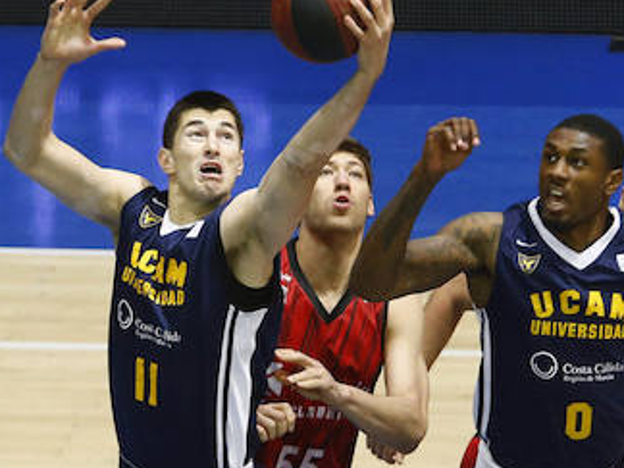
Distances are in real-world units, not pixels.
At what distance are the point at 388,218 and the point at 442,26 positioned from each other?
19221 millimetres

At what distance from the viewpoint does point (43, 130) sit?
14433 mm

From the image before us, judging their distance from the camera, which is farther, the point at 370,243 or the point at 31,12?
the point at 31,12

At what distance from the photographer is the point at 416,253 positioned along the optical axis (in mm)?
14031

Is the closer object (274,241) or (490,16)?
(274,241)

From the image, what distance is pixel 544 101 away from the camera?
98.3 ft

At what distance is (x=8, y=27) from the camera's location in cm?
3291

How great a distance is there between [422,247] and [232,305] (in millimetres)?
536

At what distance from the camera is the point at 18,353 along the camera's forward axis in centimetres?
2349

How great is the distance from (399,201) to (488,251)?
0.94 m

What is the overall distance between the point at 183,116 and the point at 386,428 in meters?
1.04

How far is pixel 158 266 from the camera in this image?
14.0 meters

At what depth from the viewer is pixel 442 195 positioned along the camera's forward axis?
27255 mm

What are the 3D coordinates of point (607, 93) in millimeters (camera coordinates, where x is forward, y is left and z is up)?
(30089, -1687, 802)

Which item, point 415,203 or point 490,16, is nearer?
point 415,203

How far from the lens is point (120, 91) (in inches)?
1207

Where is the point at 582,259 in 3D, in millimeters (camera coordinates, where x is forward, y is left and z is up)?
(14349, -737, -68)

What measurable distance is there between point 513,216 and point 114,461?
274 inches

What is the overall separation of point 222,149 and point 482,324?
866 mm

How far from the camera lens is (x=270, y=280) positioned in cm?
1402

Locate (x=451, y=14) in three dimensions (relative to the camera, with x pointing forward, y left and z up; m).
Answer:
(32.65, -0.86, 1.36)
